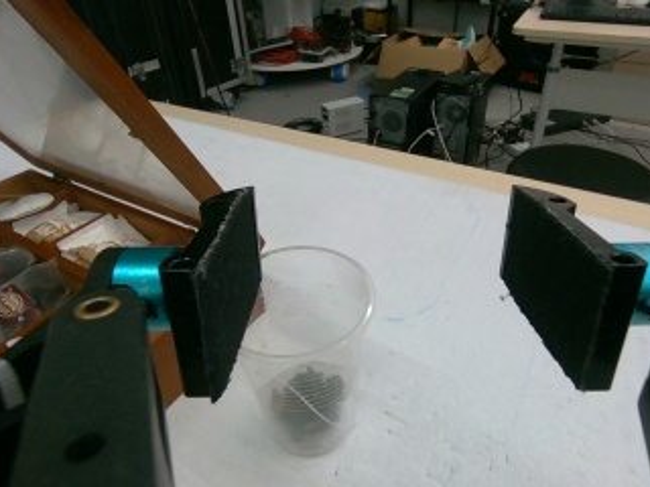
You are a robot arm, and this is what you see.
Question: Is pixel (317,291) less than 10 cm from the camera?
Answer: No.

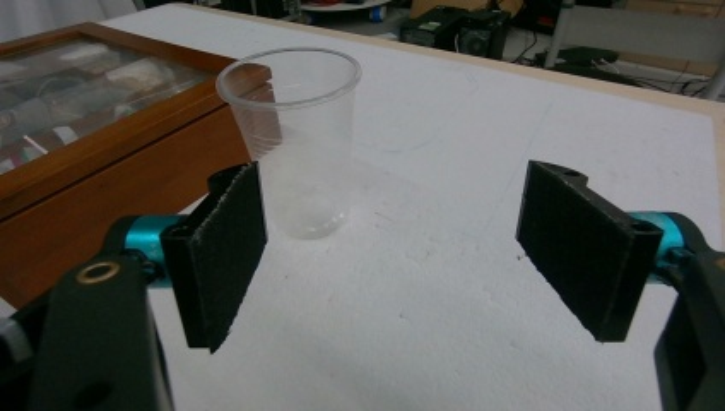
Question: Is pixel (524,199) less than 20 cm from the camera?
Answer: Yes.

